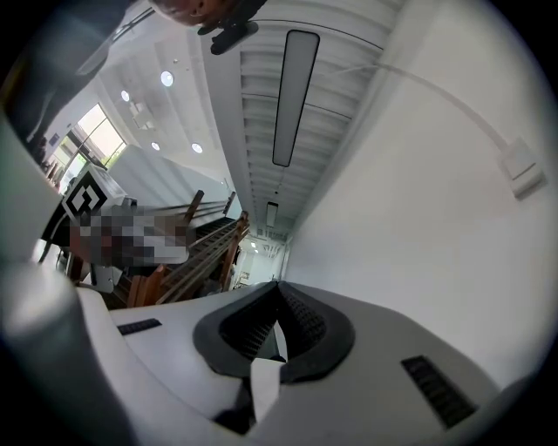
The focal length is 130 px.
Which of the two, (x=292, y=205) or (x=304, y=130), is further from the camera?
(x=292, y=205)

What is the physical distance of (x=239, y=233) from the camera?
120.78 inches

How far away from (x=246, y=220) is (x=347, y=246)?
2926 mm

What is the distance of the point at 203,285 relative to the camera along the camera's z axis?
1895 millimetres

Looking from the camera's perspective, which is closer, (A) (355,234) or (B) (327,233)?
(A) (355,234)

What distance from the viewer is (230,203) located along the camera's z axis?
17.215 feet

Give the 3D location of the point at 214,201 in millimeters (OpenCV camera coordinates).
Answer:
(-2296, -691, 4438)

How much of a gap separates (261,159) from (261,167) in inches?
6.51

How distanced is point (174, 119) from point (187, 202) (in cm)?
198.9

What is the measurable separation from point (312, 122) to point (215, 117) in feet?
3.356

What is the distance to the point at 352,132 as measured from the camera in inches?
37.68

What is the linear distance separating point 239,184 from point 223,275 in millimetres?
1932

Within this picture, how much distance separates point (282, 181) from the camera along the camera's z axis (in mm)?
2211

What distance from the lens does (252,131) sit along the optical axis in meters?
1.435

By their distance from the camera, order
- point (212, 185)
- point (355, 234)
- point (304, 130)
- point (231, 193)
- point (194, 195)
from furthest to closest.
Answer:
point (231, 193), point (212, 185), point (194, 195), point (304, 130), point (355, 234)

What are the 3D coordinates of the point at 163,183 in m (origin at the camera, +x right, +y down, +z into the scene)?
(-2.283, -0.744, 2.060)

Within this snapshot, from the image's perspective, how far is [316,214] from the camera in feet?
5.597

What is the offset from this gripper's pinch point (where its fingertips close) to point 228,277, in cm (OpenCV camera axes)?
(-118.0, 130.0, 277.6)

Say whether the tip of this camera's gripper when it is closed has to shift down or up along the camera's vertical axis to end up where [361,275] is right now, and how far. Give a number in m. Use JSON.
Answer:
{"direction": "down", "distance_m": 0.211}

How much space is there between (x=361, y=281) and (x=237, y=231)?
9.380 ft

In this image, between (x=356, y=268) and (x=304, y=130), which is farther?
(x=304, y=130)

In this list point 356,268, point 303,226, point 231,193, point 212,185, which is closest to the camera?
point 356,268

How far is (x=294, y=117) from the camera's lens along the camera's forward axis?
2.852 feet

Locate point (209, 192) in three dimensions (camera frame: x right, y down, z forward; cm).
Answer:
(-224.5, -93.7, 394.4)

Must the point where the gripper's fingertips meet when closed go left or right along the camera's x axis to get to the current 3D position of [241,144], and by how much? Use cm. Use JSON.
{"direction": "left", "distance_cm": 47.7}

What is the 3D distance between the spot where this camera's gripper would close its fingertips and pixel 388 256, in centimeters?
53.7

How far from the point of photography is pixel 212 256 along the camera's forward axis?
6.942 ft
